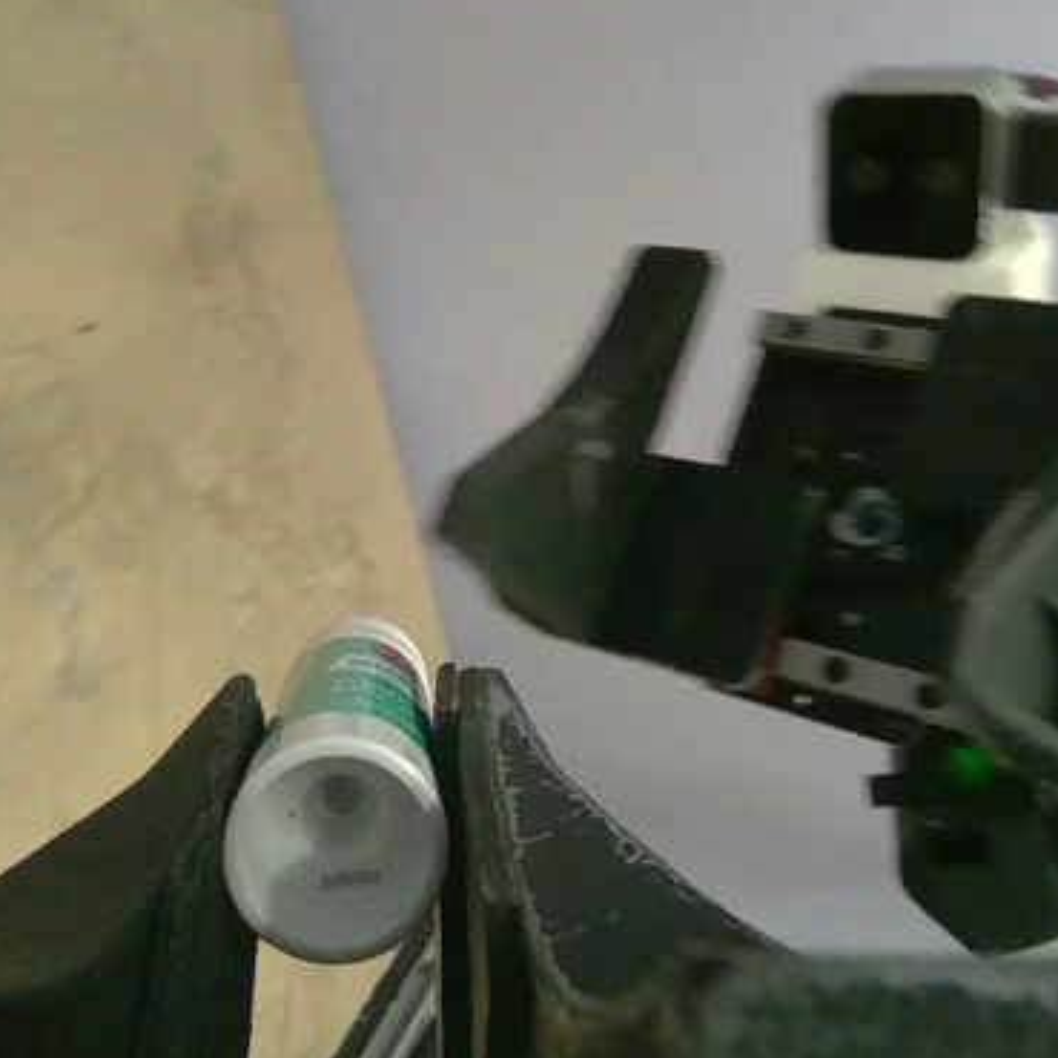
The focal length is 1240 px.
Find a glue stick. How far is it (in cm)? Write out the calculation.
Location: (334, 858)
Edges: (242, 789), (437, 789)
Apparent size = 437 - 242 = 195 px
Physical size ≈ 1.7 cm
Depth = focal length × physical size / apparent size = 1240 × 1.7 / 195 = 10.8 cm
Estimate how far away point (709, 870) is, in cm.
85.4
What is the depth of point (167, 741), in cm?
53.7
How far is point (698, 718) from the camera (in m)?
0.828
